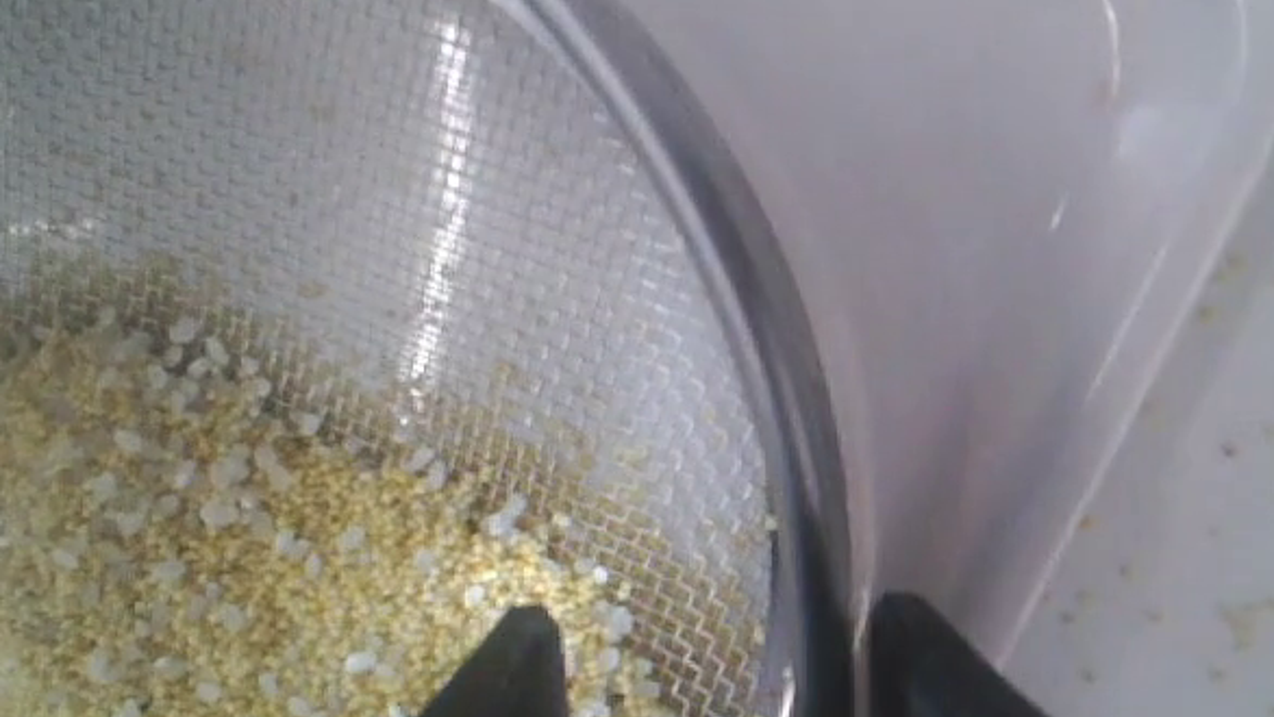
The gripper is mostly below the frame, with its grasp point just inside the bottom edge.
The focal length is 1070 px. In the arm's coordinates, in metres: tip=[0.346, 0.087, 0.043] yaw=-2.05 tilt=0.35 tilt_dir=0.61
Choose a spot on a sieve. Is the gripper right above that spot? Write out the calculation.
Sieve: pixel (398, 153)
Going straight down, the gripper lands at: (757, 621)
Gap right in the image ≈ -0.054 m
Gap up in the image ≈ 0.061 m
Image right, in the arm's axes = (cos(yaw), sin(yaw)) = (cos(-2.05), sin(-2.05)) = (-0.461, -0.887)
Image up, in the arm's axes = (-sin(yaw), cos(yaw)) = (0.887, -0.461)
Move = gap right × image right + gap up × image up = -0.054 × (-0.461, -0.887) + 0.061 × (0.887, -0.461) = (0.079, 0.020) m
Target = tip + move = (0.346, 0.087) + (0.079, 0.020) = (0.425, 0.107) m
Length of the move = √(0.079² + 0.020²) = 0.081 m
Lined up (within 0.02 m)? 0.081 ≥ 0.02, so no
